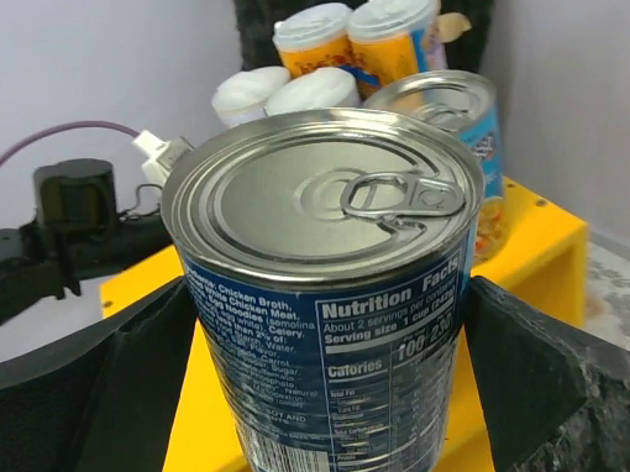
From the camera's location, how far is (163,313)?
0.119 m

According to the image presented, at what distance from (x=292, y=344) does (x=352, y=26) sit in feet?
0.985

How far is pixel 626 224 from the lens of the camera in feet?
2.280

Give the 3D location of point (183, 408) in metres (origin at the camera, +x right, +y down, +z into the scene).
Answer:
(-0.087, 0.113, 0.324)

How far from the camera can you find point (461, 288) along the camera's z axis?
116 millimetres

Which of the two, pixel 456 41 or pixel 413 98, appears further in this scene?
pixel 456 41

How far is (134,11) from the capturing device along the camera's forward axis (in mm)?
694

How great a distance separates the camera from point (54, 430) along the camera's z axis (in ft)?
0.244

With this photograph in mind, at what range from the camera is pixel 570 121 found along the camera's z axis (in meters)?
0.673

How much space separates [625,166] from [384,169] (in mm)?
661

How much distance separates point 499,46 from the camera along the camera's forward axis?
69.7 centimetres

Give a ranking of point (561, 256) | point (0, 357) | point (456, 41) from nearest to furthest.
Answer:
point (561, 256)
point (456, 41)
point (0, 357)

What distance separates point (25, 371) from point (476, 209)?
92 mm

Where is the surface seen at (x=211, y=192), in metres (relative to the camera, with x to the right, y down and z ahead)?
(-0.026, -0.011, 0.122)

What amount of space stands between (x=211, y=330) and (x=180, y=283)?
0.020 m

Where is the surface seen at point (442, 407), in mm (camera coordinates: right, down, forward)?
(37, 49, 138)

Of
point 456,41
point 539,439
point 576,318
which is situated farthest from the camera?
point 456,41

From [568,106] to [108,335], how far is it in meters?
0.720

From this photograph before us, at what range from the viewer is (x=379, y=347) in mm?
107

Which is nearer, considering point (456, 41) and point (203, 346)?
point (203, 346)

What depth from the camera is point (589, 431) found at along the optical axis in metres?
0.074

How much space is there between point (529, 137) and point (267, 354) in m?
0.760
